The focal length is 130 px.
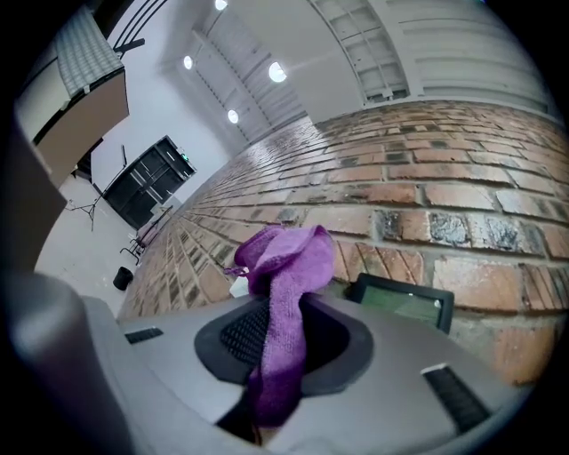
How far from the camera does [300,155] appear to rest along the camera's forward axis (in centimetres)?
49.4

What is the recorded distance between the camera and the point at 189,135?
394.9cm

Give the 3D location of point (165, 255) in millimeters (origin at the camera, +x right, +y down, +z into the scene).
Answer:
(-736, 180, 656)

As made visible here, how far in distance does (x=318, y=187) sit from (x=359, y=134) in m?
0.301

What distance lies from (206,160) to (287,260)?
607.3 cm

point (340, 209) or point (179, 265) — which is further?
point (179, 265)

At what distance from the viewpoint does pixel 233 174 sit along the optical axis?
112.6cm

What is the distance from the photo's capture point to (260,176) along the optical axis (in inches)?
22.44

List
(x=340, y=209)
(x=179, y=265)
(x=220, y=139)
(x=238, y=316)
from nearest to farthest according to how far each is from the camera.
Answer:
(x=238, y=316)
(x=340, y=209)
(x=179, y=265)
(x=220, y=139)

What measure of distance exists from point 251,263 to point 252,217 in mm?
234

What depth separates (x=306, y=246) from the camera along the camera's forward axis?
0.099 m

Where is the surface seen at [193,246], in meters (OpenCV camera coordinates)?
(-0.350, 0.077, 0.450)

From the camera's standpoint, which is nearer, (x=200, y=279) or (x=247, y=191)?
(x=200, y=279)

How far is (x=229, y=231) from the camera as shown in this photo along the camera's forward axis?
1.169 ft

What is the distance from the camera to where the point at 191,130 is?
3.923 meters

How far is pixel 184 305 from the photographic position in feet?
0.788

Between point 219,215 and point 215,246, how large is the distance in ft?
0.712
